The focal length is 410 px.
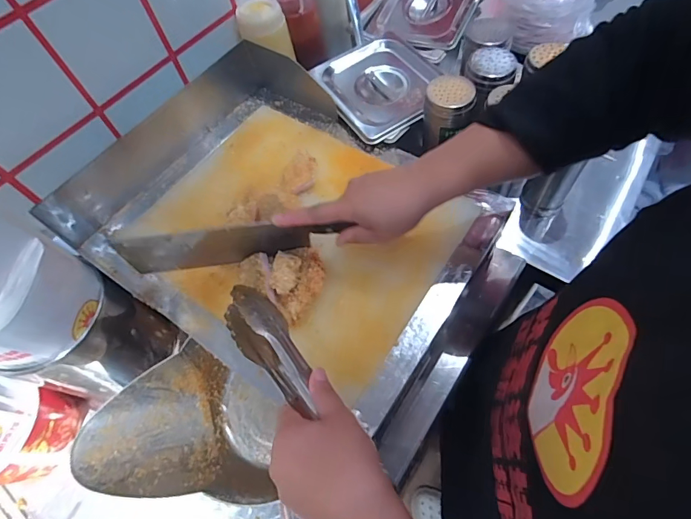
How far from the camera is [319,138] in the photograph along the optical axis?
0.556 metres

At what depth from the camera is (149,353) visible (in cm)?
50.8

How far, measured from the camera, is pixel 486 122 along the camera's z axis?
34.2 cm

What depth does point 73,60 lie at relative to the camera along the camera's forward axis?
452 millimetres

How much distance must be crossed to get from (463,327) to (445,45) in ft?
1.368

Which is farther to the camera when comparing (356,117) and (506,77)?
(356,117)

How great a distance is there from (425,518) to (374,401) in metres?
0.850

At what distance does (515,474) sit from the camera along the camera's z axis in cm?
30.7

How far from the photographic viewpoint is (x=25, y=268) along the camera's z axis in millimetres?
355

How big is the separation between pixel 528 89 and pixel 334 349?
29.3 centimetres

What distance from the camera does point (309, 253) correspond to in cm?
45.1

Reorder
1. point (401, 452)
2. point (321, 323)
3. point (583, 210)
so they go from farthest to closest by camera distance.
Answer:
point (583, 210), point (401, 452), point (321, 323)

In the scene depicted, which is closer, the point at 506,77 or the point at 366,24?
the point at 506,77

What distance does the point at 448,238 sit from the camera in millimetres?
464

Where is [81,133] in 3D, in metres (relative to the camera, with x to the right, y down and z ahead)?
(-0.306, -0.149, 0.494)

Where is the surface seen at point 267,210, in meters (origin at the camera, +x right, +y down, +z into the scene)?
(-0.086, -0.056, 0.467)

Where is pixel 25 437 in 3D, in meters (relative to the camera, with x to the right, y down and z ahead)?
(-0.342, 0.190, 0.475)

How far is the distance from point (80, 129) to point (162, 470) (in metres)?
0.389

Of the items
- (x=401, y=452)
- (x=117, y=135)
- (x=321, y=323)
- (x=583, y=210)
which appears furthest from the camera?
(x=583, y=210)

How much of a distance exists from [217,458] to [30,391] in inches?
8.44

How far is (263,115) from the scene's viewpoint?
23.43 inches

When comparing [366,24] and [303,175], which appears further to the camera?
[366,24]

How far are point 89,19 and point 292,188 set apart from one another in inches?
10.79
